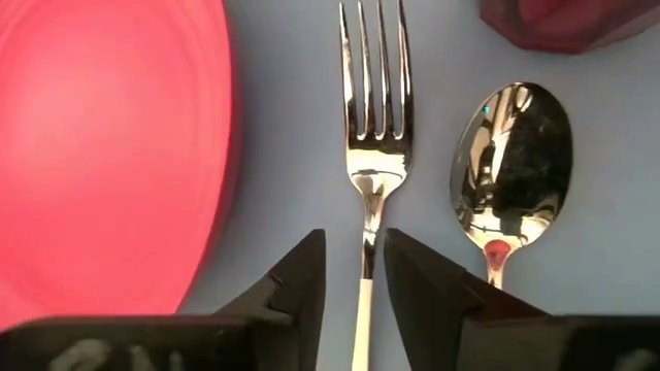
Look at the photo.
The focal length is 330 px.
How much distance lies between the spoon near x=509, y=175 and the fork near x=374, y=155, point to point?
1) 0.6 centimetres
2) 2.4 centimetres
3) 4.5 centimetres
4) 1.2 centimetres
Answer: 3
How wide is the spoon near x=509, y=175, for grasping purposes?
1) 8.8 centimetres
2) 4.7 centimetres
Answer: 2
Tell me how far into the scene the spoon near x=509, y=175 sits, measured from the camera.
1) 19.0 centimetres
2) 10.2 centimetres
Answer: 2
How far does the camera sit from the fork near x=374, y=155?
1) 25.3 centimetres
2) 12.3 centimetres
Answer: 2
